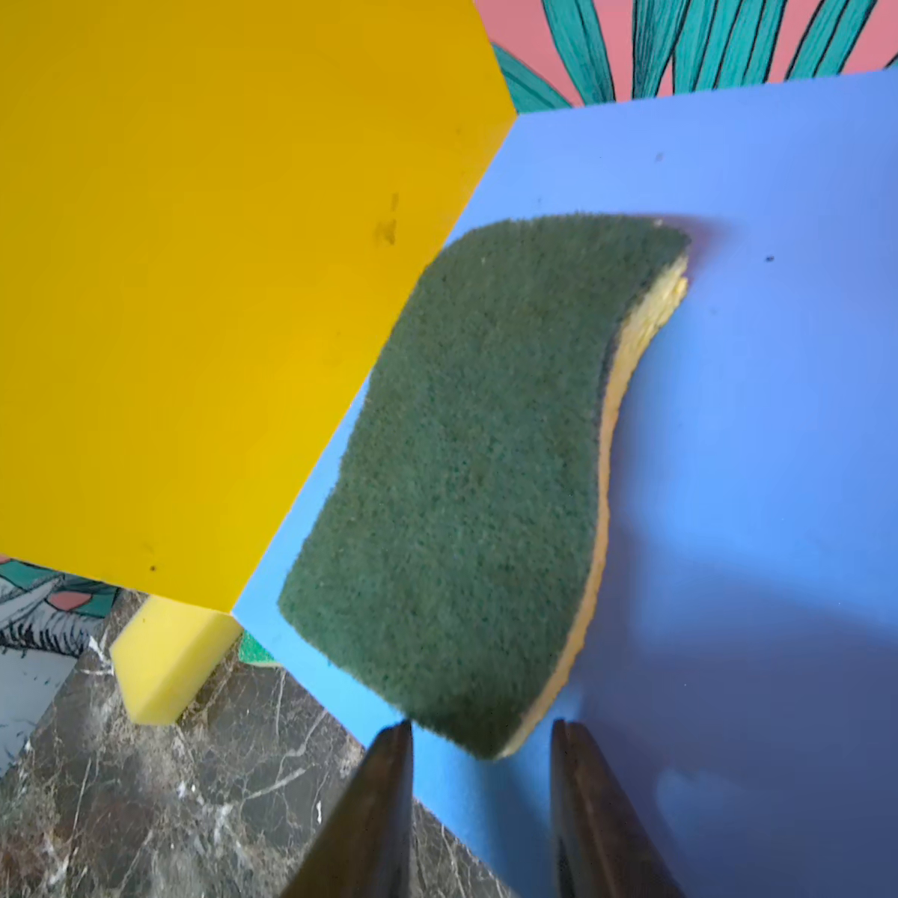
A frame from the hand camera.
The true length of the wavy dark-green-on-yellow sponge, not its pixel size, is 0.13 meters.
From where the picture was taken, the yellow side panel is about 0.11 meters away.
